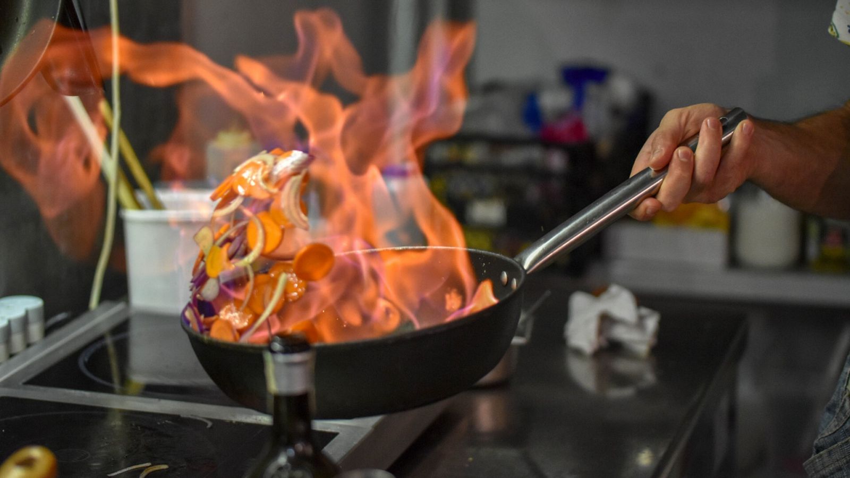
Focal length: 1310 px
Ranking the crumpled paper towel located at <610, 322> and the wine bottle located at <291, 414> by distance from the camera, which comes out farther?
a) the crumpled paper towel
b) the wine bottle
a

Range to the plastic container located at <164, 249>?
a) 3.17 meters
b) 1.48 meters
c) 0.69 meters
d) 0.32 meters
b

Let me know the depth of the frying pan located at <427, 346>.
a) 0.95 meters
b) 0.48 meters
a

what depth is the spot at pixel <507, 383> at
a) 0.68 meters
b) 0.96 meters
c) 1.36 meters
c

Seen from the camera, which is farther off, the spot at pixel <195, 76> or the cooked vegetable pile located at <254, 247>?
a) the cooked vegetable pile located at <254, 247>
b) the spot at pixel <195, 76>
b

